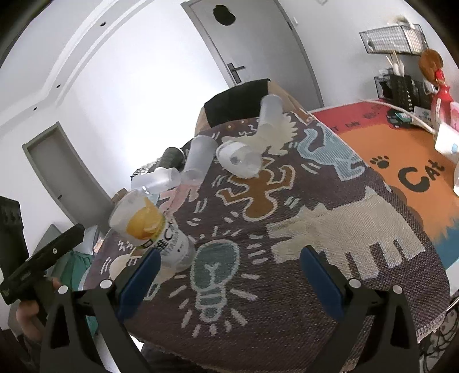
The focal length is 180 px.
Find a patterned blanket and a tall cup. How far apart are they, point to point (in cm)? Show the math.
Patterned blanket: pixel (244, 310), depth ~ 16.7 cm
Tall cup: pixel (203, 148), depth ~ 48.0 cm
Difference in the image plane ~ 27.8 cm
Depth difference = 48.0 - 16.7 = 31.3 cm
Total distance = sqrt(difference in the image plane**2 + depth difference**2) = sqrt(27.8**2 + 31.3**2) = 41.9 cm
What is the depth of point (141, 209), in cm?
18.5
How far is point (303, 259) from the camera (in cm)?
10.2
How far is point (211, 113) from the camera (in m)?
0.743
